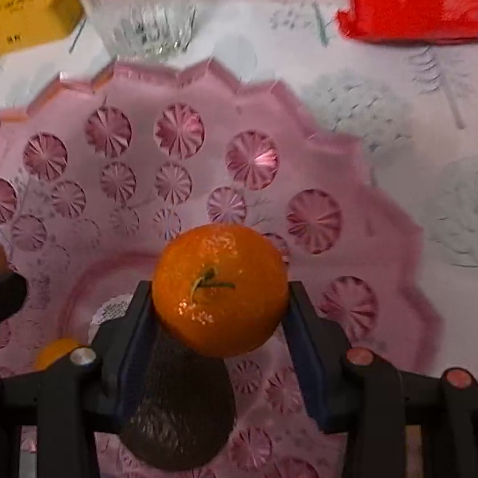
Query: Which of the orange at x=219, y=281 or the dark avocado sits with a smaller gap to the image's lower border?
Result: the dark avocado
Query: Going from the bottom of the image toward the top, which do you get to later: the orange at x=219, y=281 or the dark avocado?
Result: the orange
Query: Relative to the pink bowl at x=84, y=181, is steering to the left a move away from or toward it?
Result: toward
